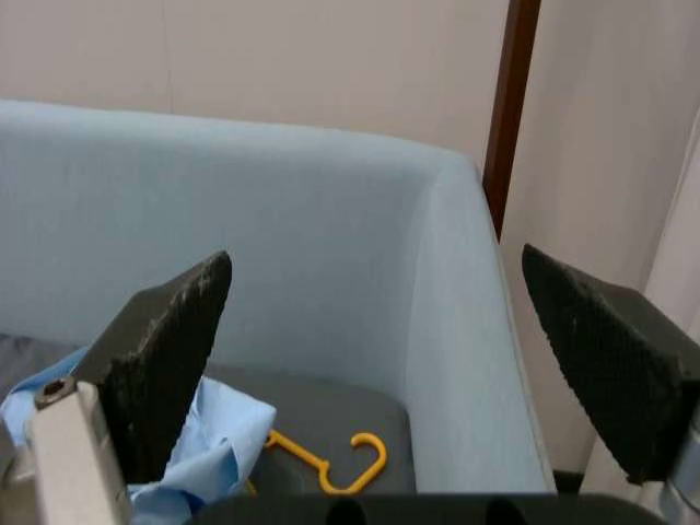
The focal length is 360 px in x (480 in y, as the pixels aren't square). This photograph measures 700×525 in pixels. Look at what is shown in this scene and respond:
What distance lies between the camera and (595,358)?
0.089 metres
